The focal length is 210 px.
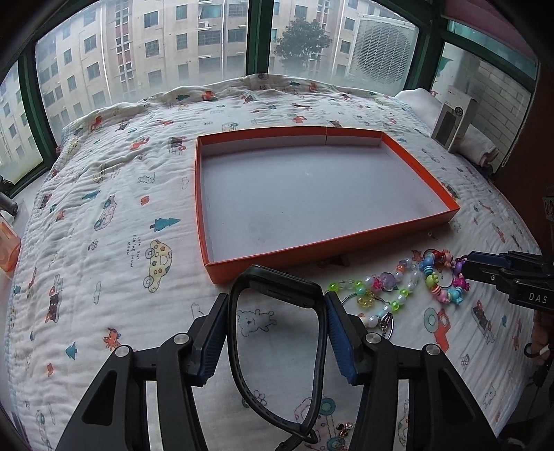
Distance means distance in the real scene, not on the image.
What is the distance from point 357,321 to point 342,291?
0.237 feet

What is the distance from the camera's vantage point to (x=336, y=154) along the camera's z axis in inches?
10.93

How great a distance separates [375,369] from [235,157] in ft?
0.856

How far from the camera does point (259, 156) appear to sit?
257mm

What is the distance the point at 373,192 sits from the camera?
23.4cm

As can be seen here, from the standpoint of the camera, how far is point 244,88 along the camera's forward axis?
39.7 cm

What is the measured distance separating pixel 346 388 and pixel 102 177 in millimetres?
379

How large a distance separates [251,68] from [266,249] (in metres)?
0.480

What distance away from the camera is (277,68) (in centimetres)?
42.1

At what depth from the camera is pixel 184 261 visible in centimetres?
16.4

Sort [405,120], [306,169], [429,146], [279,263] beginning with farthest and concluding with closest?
[405,120], [429,146], [306,169], [279,263]

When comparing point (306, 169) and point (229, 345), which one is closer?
point (229, 345)

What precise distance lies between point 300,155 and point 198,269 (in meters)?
0.196

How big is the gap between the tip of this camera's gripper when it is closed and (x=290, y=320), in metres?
0.026

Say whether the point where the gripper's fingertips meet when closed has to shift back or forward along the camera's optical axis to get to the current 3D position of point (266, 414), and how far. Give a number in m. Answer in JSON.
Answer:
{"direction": "back", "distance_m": 0.047}

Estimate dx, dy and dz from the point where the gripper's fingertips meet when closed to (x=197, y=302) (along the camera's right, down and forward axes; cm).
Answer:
(-5.9, 1.0, 1.4)

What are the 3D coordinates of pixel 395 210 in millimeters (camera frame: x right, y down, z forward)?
(137, -36, 219)

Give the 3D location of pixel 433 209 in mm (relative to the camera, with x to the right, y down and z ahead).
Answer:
(213, -43, 231)

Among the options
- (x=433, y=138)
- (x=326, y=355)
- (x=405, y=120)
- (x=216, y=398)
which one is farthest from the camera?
(x=405, y=120)

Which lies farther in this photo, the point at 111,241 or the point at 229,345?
the point at 111,241

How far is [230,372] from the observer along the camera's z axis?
0.385ft

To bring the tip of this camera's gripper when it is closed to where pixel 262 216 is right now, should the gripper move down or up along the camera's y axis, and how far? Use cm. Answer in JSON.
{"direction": "up", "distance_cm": 5.8}

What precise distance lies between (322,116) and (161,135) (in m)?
0.303

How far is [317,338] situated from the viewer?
13.6cm

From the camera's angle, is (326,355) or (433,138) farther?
(433,138)

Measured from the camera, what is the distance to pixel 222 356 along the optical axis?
0.404ft

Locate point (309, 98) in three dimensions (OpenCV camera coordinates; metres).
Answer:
(0.077, -0.342, 0.425)
